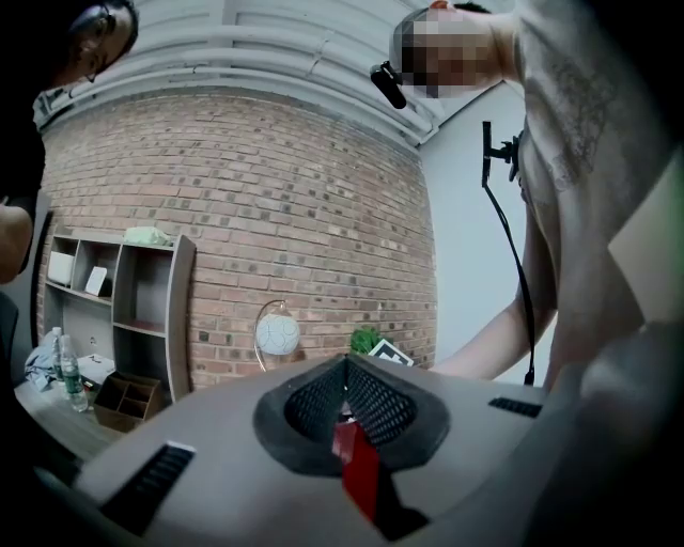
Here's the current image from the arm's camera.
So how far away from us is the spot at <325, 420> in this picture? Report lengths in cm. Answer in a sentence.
The spot at <325, 420> is at a depth of 8 cm.
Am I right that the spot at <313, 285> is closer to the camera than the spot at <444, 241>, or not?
Yes
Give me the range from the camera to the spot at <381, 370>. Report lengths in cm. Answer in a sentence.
The image puts the spot at <381, 370> at a depth of 8 cm.
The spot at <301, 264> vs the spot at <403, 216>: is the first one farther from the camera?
No
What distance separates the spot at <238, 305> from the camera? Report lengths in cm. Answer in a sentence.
The spot at <238, 305> has a depth from the camera of 57 cm.
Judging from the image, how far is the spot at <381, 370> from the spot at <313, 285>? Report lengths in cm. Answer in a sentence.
In the real scene, the spot at <381, 370> and the spot at <313, 285> are separated by 64 cm, point to point.
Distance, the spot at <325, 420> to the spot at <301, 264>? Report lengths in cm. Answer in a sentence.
The vector from the spot at <325, 420> to the spot at <301, 264> has a length of 66 cm.
